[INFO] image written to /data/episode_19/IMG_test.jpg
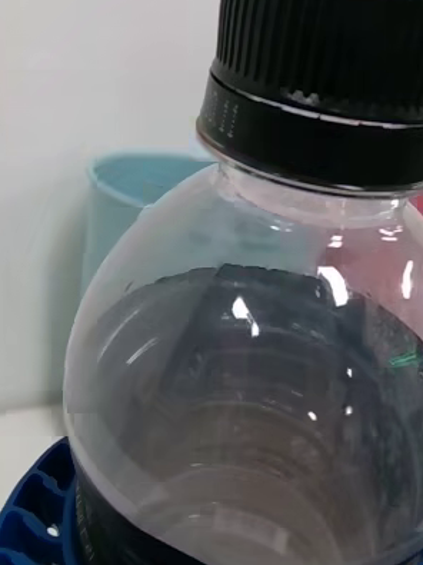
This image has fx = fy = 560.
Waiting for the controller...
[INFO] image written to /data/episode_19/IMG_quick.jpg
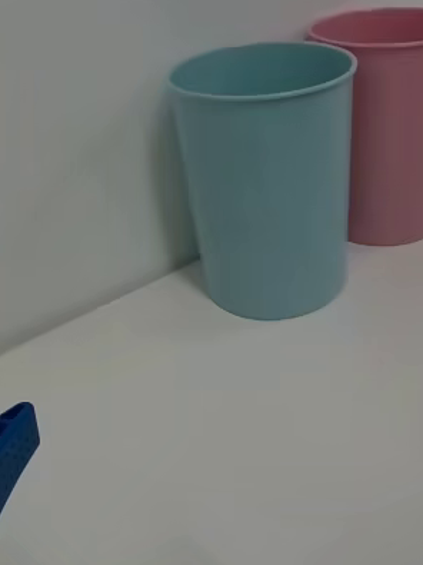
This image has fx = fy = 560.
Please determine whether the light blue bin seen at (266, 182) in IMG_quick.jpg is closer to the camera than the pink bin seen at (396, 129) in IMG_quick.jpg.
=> yes
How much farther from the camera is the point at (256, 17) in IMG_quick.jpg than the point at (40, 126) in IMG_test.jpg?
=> 0.156 m
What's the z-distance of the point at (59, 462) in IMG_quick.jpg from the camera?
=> 0.447 m
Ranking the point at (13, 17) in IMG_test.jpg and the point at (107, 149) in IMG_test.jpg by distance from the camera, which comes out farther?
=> the point at (107, 149) in IMG_test.jpg
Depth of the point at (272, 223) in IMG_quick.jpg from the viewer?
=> 0.479 m
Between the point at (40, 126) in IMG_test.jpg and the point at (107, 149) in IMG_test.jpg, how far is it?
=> 0.050 m
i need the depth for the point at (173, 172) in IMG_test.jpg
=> 0.429 m
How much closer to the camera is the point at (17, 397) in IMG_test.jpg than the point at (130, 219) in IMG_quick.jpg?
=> 0.101 m
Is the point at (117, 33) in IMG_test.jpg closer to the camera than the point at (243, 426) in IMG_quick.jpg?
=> yes
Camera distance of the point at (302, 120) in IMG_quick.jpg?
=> 0.425 m
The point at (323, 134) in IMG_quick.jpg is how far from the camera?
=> 0.442 m
